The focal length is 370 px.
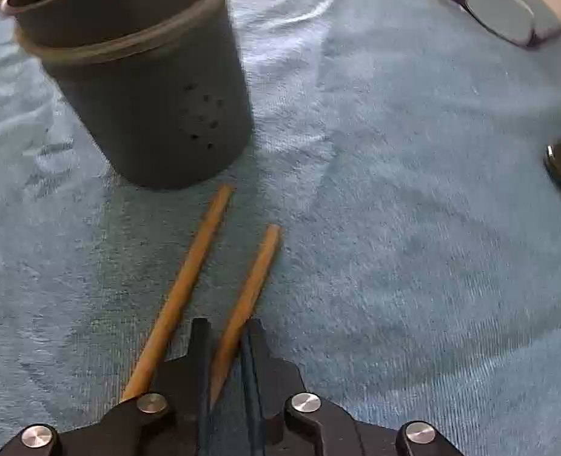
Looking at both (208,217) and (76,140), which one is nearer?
(208,217)

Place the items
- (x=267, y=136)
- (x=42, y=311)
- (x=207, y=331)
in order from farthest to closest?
(x=267, y=136) > (x=42, y=311) > (x=207, y=331)

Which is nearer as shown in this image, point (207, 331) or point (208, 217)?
point (207, 331)

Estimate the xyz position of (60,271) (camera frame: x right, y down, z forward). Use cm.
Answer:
(-9.6, 1.9, 14.4)

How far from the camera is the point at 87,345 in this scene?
0.417 ft

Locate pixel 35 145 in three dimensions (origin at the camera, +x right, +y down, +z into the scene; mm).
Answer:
(-144, -50, 183)

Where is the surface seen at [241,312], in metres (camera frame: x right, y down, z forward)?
(-0.013, 0.030, 0.129)

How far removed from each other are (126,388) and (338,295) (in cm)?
8.3

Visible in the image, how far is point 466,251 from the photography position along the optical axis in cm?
13.6

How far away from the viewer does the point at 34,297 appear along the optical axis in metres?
0.138

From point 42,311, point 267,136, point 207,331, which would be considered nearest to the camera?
point 207,331

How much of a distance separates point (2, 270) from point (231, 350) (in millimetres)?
124

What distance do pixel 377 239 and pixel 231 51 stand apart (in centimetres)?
9.0

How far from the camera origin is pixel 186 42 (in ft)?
0.338

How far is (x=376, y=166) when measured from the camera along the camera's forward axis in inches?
6.19

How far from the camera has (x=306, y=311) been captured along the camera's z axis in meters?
0.130

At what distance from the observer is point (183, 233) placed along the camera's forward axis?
0.148 m

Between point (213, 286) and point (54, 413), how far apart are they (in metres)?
0.084

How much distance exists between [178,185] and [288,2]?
16.4 cm

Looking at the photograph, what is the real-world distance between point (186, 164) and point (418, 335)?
111 mm

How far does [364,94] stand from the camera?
17.8 cm

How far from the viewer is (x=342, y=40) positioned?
201mm

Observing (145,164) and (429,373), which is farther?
(145,164)
